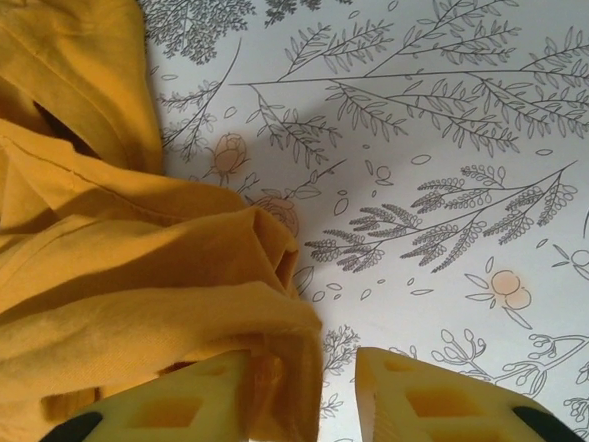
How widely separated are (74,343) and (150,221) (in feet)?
0.232

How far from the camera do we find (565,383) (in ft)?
0.501

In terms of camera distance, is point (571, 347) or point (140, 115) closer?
point (571, 347)

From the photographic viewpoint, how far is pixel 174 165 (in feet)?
0.645

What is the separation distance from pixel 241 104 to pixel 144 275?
0.097 metres

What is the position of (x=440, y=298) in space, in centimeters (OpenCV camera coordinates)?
(6.2, 3.3, 16.5)

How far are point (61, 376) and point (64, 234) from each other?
5.3 centimetres

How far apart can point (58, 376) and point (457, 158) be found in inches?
6.20

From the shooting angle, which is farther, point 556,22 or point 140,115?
point 140,115

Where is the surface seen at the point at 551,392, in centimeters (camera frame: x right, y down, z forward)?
(10.3, 6.9, 15.4)

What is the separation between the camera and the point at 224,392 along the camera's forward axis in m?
0.071

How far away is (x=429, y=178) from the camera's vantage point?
0.540 feet

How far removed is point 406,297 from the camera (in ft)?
0.552

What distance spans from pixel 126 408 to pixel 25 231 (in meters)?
0.148

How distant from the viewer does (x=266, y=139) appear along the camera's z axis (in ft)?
0.602

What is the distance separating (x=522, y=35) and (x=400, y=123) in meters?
0.058

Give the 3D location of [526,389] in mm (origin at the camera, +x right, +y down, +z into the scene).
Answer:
(94, 69, 156)

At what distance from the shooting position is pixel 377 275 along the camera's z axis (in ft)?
0.562

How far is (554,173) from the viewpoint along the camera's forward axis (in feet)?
0.498

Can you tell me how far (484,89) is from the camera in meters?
0.158

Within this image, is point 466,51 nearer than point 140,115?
Yes
